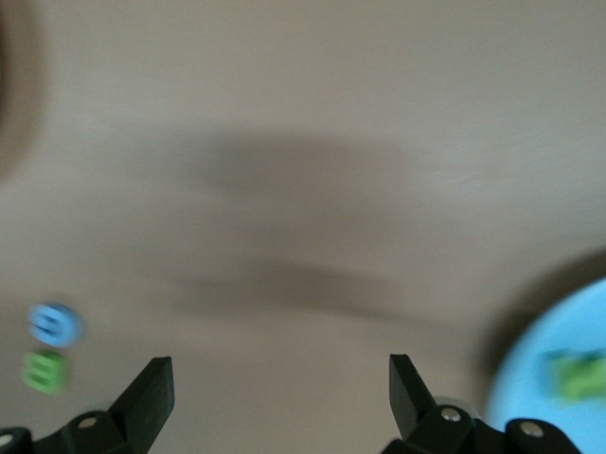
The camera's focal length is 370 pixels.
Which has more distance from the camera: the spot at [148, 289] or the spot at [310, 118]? The spot at [148, 289]
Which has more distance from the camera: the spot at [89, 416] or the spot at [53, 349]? The spot at [53, 349]
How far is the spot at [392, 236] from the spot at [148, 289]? 0.176 metres
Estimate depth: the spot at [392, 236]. 0.226 metres
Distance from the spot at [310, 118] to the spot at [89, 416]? 0.182 metres
